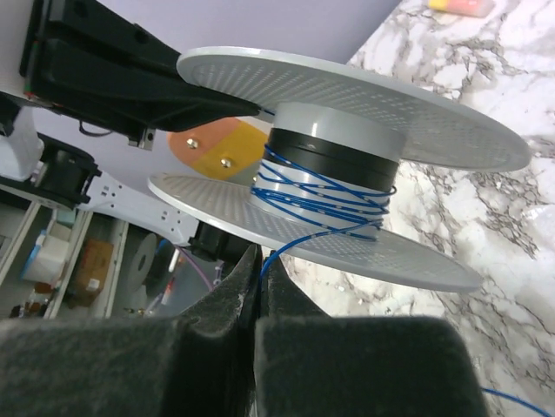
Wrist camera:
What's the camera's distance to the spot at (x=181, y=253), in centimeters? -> Around 104.6 centimeters
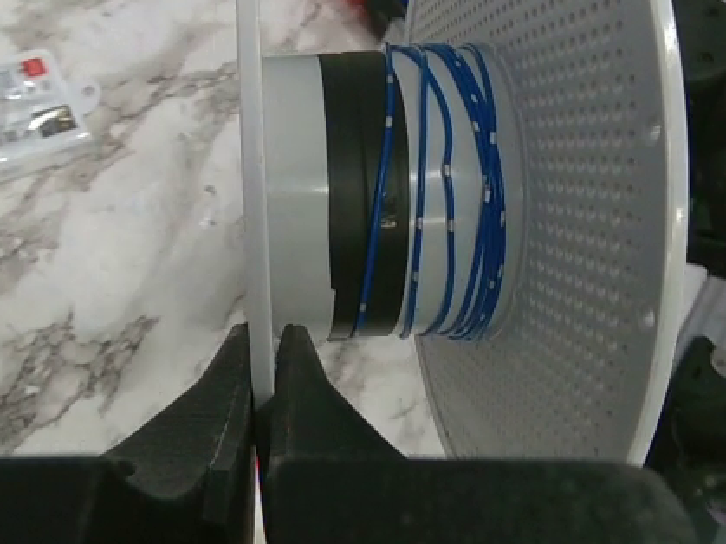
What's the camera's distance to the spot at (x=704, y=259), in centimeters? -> Around 35.5 centimeters
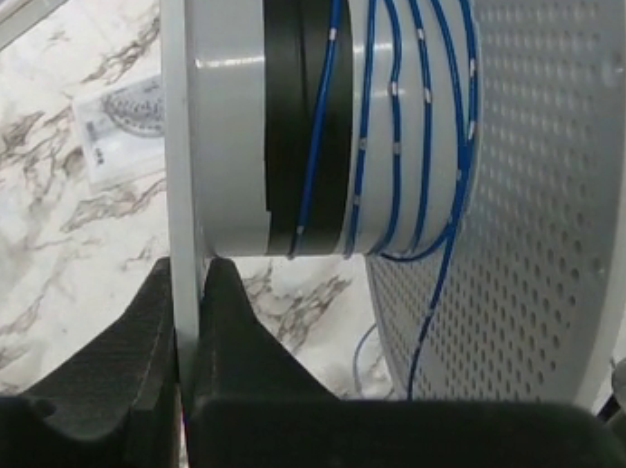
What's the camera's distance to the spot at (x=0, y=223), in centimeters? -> Around 53.6 centimeters
